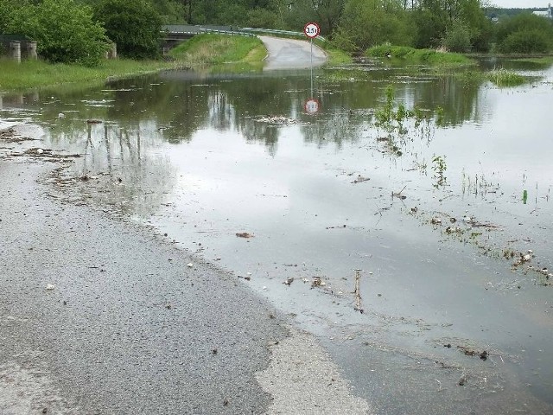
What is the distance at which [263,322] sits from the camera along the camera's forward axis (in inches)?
219

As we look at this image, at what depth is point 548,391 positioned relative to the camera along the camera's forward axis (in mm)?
4531

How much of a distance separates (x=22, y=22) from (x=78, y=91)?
12060 mm

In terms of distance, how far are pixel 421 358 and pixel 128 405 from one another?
6.87ft

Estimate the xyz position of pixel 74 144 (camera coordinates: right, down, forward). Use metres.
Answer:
(-3.87, -1.20, 13.17)

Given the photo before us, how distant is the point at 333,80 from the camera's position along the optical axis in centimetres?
3144

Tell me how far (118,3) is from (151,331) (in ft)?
157

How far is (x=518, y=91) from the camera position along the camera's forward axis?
25344 mm

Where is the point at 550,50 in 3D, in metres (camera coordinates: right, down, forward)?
(30.92, -17.67, 77.38)

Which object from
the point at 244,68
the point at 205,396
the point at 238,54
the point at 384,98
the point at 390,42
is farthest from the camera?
the point at 390,42

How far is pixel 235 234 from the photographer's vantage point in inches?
308

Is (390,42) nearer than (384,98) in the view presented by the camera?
No

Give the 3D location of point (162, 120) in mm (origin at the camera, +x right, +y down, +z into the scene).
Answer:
(-2866, -2174, 17188)

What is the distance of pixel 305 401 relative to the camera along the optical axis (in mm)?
4383

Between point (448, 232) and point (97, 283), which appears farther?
point (448, 232)

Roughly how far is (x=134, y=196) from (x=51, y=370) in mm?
4796

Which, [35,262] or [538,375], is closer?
[538,375]

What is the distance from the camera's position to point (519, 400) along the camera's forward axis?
4.42 m

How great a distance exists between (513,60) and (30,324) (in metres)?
60.1

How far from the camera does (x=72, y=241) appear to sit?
7.45 m

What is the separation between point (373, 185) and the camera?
397 inches

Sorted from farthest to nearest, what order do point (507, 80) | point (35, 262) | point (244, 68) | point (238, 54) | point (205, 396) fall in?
point (238, 54) > point (244, 68) > point (507, 80) > point (35, 262) > point (205, 396)

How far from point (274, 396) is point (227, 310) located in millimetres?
1423
